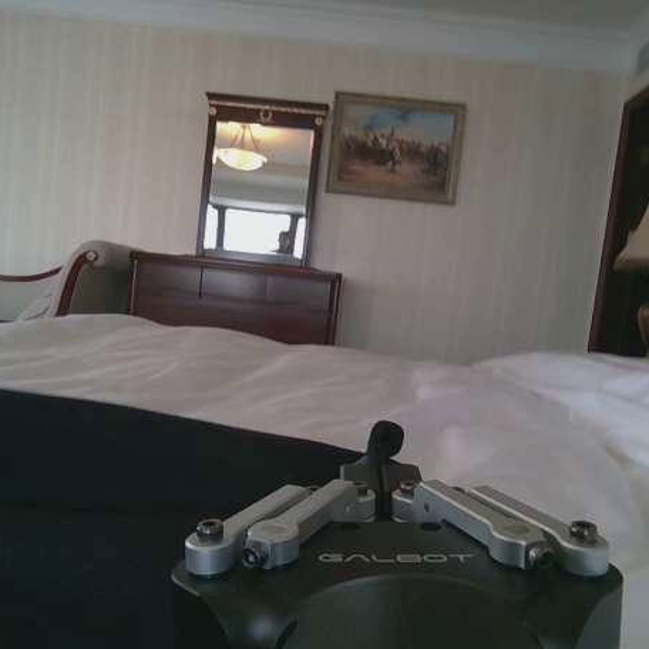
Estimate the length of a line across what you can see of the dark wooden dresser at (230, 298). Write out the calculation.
Actual size: about 114.2 cm
Edge pixels: (131, 288), (337, 309)
Apparent size = sqrt((337 - 131)^2 + (309 - 288)^2) = 207 px
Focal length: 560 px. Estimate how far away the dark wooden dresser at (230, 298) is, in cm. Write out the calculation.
Depth = focal length * actual size / apparent size = 560 * 114.2 / 207 = 308.9 cm
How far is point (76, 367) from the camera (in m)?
0.774
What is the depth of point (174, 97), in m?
3.441
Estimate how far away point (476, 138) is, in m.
3.424
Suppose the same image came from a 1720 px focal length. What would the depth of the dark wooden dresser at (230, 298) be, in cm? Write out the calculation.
Depth = focal length * actual size / apparent size = 1720 * 114.2 / 207 = 948.9 cm
